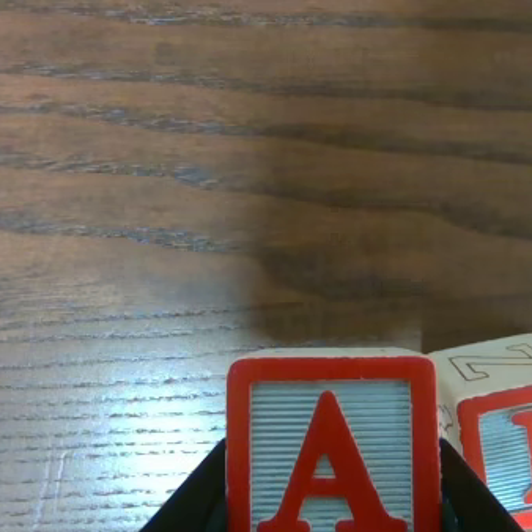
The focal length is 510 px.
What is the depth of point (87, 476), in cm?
12.7
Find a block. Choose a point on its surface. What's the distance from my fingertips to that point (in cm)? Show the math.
Where the fingertips would meet: pixel (324, 464), depth ≈ 9.5 cm
Block: pixel (334, 474), depth ≈ 7.2 cm
Forward = object depth − fingertip depth = 7.2 − 9.5 = -2.3 cm
Right of the fingertips ≈ 0.2 cm
Down from the fingertips ≈ -0.7 cm
Straight-line distance = √(forward² + right² + down²) = √((-2.3)² + 0.2² + (-0.7)²) = 2.4 cm
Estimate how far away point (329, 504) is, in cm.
7.2
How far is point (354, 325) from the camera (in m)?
0.124
